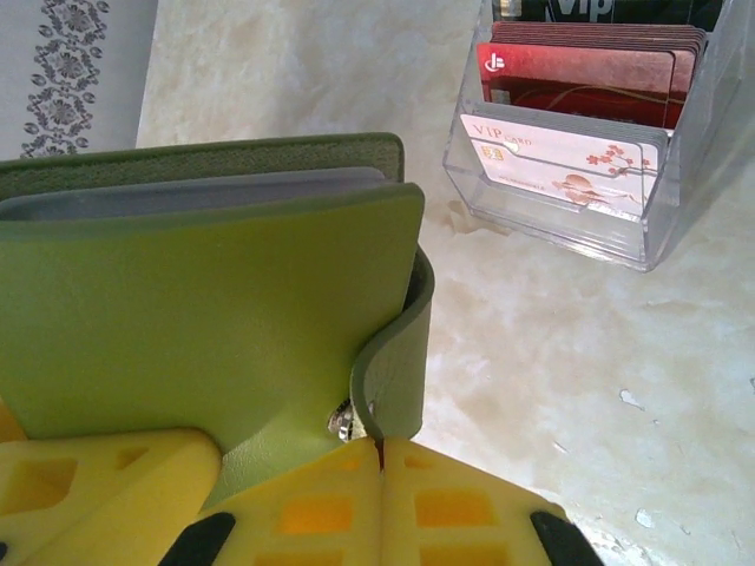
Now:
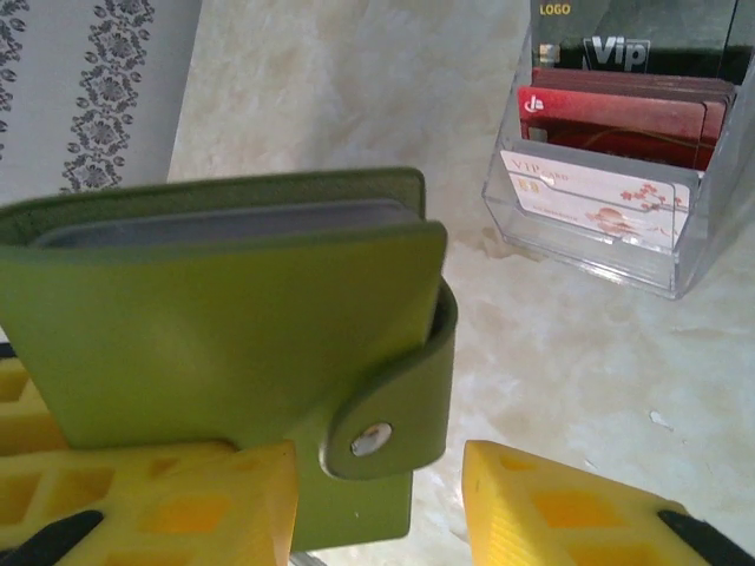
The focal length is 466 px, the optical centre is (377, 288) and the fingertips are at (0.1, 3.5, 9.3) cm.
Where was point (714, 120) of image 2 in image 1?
[683, 72]
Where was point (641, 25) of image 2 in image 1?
out of view
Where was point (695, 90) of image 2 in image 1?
[663, 38]
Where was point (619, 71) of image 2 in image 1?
[584, 22]
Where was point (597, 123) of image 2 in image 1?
[561, 80]
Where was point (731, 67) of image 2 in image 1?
[703, 12]
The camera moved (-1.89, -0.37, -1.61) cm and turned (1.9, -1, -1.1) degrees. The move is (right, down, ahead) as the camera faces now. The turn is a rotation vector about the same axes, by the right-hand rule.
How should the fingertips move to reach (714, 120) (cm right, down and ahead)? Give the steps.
In image 1: (683, 72)
Lens distortion: small
Corrected for the turn = (683, 72) rotated by (-1.9, 1, 1.1) degrees = (694, 94)
Disparity in y = 94 − 120 = -26 px
Pixels from centre = 94 − 288 = -194 px
Depth = (focal length × move down − pixels from centre × move ahead) ÷ disparity = (466 × (-0.37) − (-194) × (-1.61)) ÷ (-26) = (-172.42 − 312.34) ÷ (-26) = -484.76 ÷ (-26) = 18.6 cm
Right of the camera ≈ 13.6 cm
Down from the camera ≈ -6.8 cm
From the fingertips = (right, down, depth) − fingertips = (13.6, -6.8, 18.6) − (0.1, 3.5, 9.3) = (13.5, -10.3, 9.3) cm
Would the fingertips close on that exact spot? no
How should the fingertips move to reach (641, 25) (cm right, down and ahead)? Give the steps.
In image 1: out of view, so can't triangulate
Estimated depth ≈ 19.7 cm
Right of the camera ≈ 11.3 cm
Down from the camera ≈ -11.3 cm
From the fingertips = (right, down, depth) − fingertips = (11.3, -11.3, 19.7) − (0.1, 3.5, 9.3) = (11.2, -14.8, 10.4) cm
Would the fingertips close on that exact spot? no
